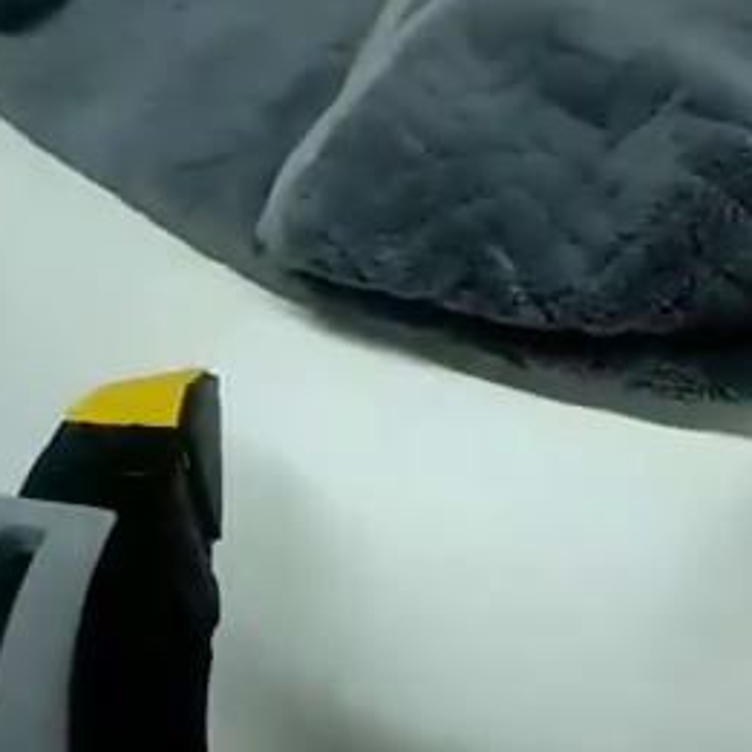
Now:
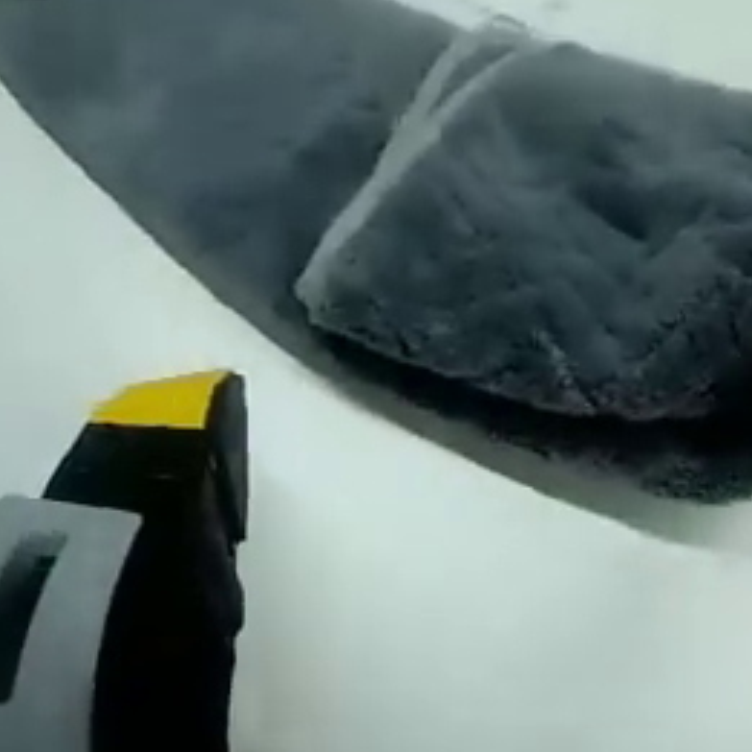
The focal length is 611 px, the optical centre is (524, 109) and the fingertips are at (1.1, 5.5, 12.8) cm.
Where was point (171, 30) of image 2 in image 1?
[143, 30]
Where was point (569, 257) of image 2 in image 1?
[528, 159]
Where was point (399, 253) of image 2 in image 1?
[350, 183]
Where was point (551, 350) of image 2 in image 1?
[505, 265]
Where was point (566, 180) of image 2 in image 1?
[528, 76]
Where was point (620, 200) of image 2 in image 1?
[582, 89]
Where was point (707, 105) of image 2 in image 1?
out of view
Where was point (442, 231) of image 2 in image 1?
[392, 156]
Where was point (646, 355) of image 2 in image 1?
[604, 268]
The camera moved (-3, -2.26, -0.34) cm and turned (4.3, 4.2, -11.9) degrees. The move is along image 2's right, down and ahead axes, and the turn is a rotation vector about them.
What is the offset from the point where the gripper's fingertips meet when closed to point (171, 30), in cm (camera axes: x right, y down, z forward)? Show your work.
In image 1: (143, 30)
Lens distortion: too large to triangulate
Depth ≈ 25.0 cm
Right of the camera ≈ -16.6 cm
Down from the camera ≈ -3.7 cm
Offset = (right, down, depth) − fingertips = (-16.6, -3.7, 25.0) − (1.1, 5.5, 12.8) = (-17.7, -9.2, 12.2) cm
Between the fingers? no
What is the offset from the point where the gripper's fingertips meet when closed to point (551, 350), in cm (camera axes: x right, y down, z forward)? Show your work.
In image 1: (505, 265)
Lens distortion: small
Corrected for the turn = (505, 265) rotated by (-4.3, -4.2, 11.9) degrees = (422, 304)
Shift in x = 422 − 551 = -129 px
Pixels from centre = 422 − 524 = -102 px
Depth = (focal length × move right − pixels from centre × move ahead) / shift = (611 × (-3) − (-102) × (-0.34)) / (-129) = (-1833 − 34.68) / (-129) = -1867.68 / (-129) = 14.5 cm
Right of the camera ≈ 0.7 cm
Down from the camera ≈ 6.0 cm
Offset = (right, down, depth) − fingertips = (0.7, 6.0, 14.5) − (1.1, 5.5, 12.8) = (-0.4, 0.5, 1.7) cm
Between the fingers? no
